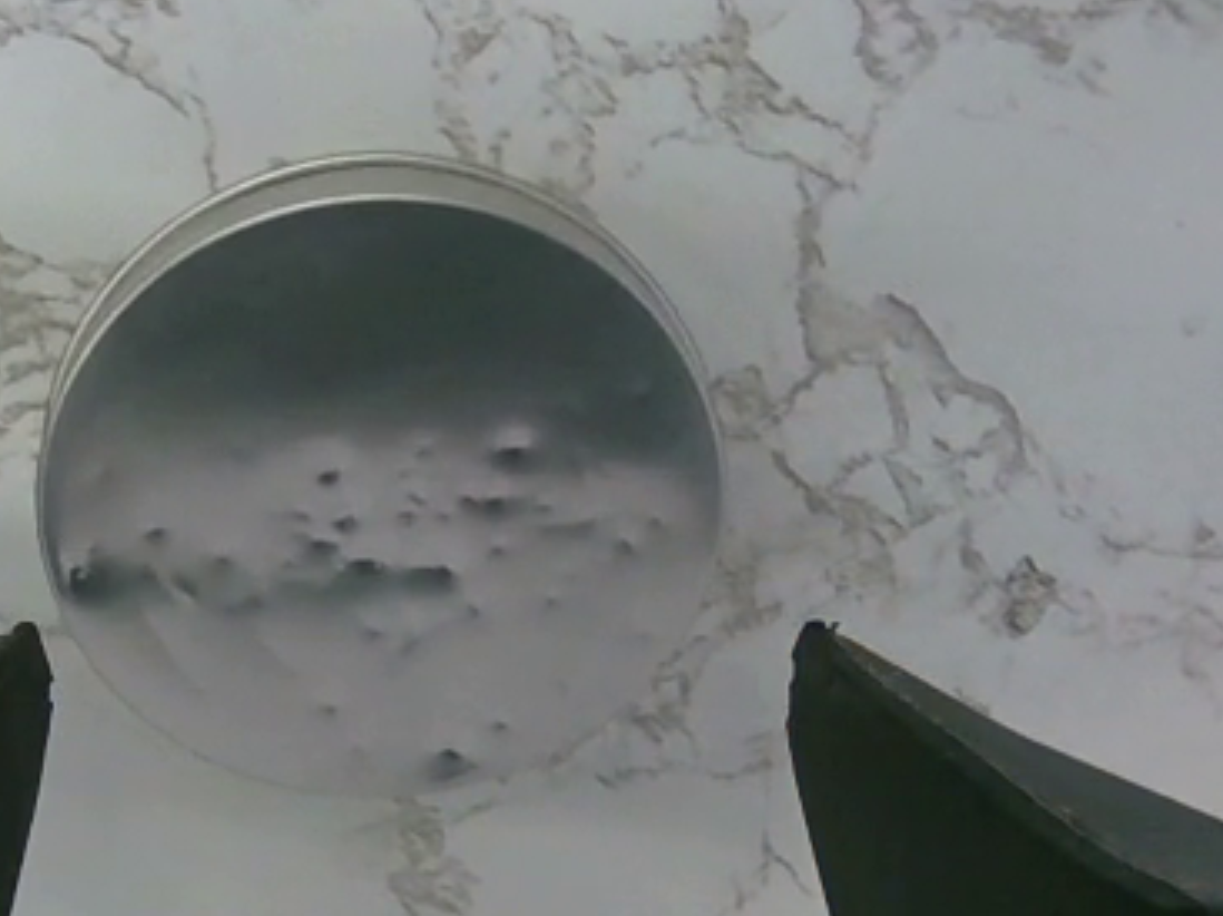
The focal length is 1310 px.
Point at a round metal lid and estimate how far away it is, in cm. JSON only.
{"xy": [382, 469], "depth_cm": 15.7}
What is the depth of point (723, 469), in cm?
16.0
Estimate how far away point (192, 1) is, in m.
0.141
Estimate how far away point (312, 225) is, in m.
0.142
